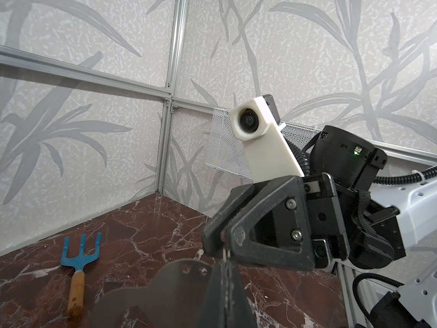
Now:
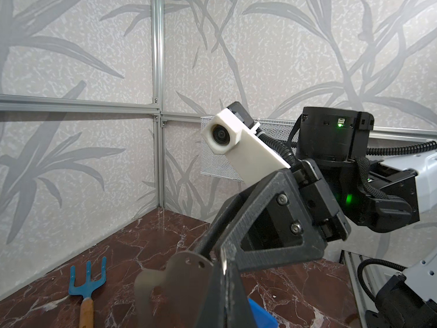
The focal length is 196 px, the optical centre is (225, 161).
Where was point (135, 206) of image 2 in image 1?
[134, 188]
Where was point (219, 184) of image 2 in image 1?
[221, 178]
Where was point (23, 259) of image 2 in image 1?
[17, 222]
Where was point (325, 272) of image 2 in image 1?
[317, 280]
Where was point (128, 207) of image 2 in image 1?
[127, 187]
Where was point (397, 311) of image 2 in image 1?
[392, 327]
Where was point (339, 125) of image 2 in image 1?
moved
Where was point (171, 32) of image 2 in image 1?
[193, 18]
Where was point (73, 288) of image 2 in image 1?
[65, 259]
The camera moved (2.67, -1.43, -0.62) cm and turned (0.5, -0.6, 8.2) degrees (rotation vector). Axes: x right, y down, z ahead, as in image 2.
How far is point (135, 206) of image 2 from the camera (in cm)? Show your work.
In image 1: (134, 188)
Lens distortion: small
With the camera's turn undone = (134, 188) rotated by (-0.5, 0.6, -8.2) degrees = (141, 202)
Disparity in x = 141 - 135 = 6 px, too small to triangulate
Depth ≈ 78.3 cm
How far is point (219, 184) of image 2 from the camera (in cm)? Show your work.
In image 1: (221, 178)
Lens distortion: small
With the camera's turn undone = (221, 178) rotated by (-0.5, 0.6, -8.2) degrees = (226, 180)
Disparity in x = 226 - 219 = 7 px, too small to triangulate
Depth ≈ 77.9 cm
